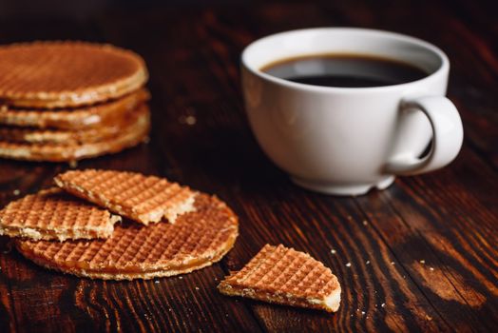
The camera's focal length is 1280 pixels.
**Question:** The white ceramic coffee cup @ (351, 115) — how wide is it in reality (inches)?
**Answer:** 3.9

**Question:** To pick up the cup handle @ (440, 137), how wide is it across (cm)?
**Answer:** 3.1

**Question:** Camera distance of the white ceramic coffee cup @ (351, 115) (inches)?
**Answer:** 22.5

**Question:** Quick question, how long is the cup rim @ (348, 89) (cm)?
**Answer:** 9.6

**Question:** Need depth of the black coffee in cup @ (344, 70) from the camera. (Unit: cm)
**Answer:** 62.5

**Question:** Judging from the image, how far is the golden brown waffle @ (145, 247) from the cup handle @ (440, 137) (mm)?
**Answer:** 138

